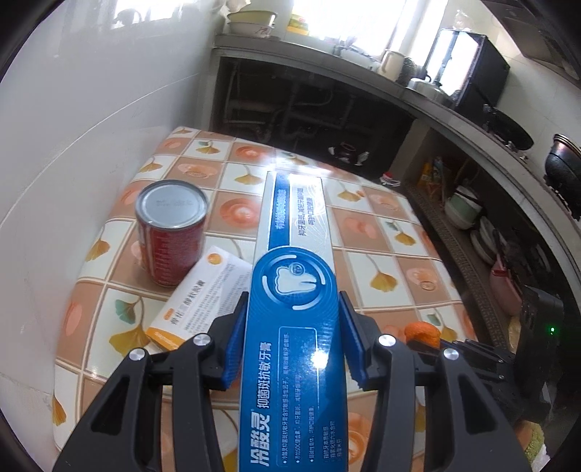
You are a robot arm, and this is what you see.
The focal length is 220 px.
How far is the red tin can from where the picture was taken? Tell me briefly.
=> Approximately 15.7 cm.
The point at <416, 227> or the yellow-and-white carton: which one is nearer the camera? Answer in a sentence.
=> The yellow-and-white carton is the nearer one.
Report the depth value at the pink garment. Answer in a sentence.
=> I don't see any pink garment in this image.
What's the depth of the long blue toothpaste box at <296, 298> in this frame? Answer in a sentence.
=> It's roughly 10.9 cm from the lens.
